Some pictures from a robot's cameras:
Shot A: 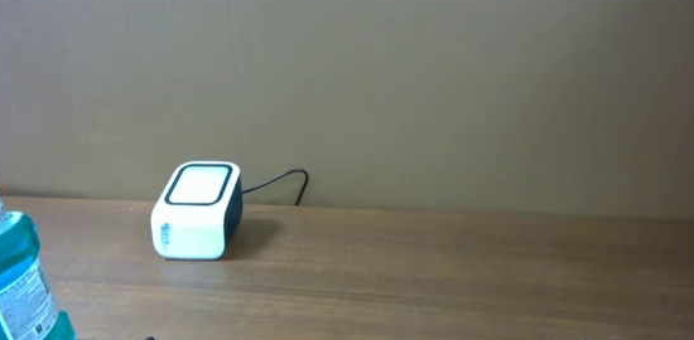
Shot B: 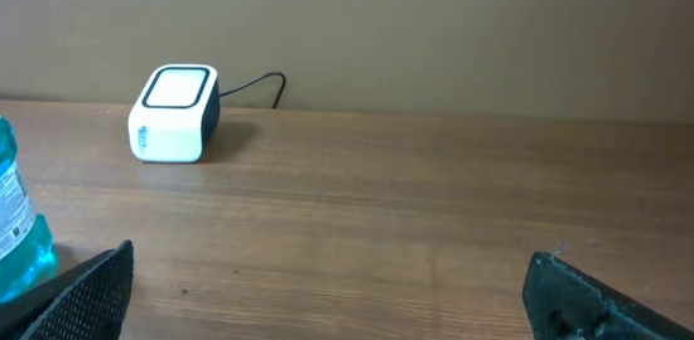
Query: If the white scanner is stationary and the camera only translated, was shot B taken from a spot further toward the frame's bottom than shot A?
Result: yes
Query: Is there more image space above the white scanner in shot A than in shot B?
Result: yes
